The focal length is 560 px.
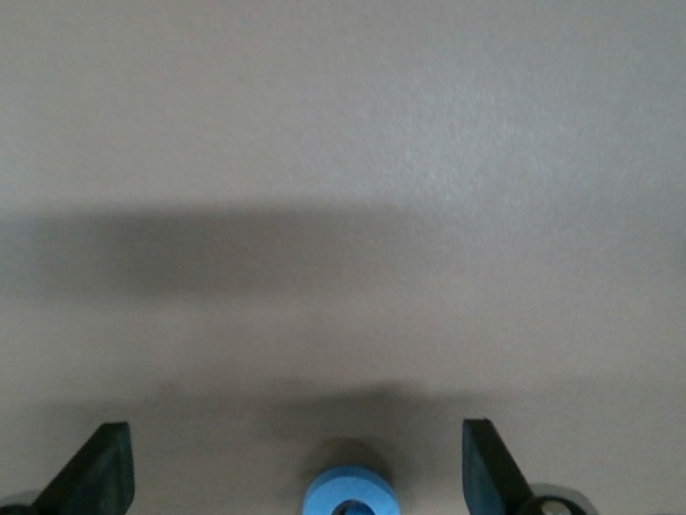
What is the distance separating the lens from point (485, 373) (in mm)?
193

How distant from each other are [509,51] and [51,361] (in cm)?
18.6

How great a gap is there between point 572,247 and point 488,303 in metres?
0.034

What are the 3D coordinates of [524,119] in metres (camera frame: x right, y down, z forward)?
(0.060, -0.046, 0.185)

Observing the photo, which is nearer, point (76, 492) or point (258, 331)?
point (76, 492)

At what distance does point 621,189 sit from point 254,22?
134 mm

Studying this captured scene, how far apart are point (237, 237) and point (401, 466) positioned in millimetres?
96

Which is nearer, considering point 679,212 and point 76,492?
point 76,492

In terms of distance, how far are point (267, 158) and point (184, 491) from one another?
117 millimetres

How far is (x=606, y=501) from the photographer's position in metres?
0.198

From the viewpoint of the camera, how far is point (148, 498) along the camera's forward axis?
0.196 m

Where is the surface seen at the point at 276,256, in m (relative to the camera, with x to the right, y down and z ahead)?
(-0.022, -0.001, 0.188)

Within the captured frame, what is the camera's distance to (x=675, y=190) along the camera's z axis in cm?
18.8

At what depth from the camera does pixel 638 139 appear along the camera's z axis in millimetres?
186

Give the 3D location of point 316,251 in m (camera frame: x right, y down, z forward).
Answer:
(-0.009, -0.002, 0.188)

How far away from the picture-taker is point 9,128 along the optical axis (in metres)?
0.183

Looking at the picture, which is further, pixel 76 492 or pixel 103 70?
pixel 103 70

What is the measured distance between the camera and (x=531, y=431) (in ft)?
0.639

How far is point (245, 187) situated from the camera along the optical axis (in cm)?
18.6

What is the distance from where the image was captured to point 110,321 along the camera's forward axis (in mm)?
190

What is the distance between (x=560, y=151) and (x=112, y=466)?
16.2 centimetres
